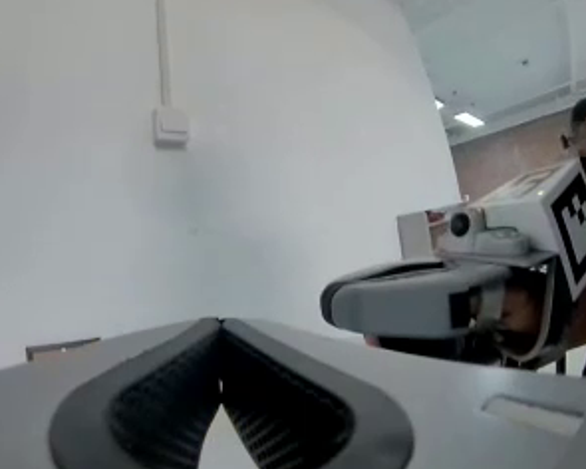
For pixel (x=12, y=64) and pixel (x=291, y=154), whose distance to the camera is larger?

pixel (x=291, y=154)

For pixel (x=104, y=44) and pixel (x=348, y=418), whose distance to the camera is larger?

pixel (x=104, y=44)

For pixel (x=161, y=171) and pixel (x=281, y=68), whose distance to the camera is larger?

pixel (x=281, y=68)

